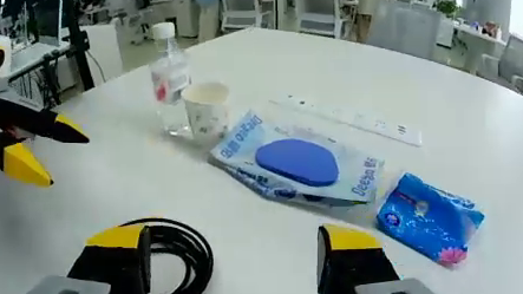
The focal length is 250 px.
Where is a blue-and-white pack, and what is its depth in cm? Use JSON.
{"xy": [358, 171], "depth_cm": 26.6}
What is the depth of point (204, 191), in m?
0.292
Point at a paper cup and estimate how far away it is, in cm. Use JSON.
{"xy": [206, 99], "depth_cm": 33.6}
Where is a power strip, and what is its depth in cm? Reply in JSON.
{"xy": [394, 130], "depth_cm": 36.1}
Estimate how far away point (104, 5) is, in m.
4.446
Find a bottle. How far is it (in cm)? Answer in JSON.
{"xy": [171, 77], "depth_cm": 34.5}
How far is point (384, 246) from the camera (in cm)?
19.4
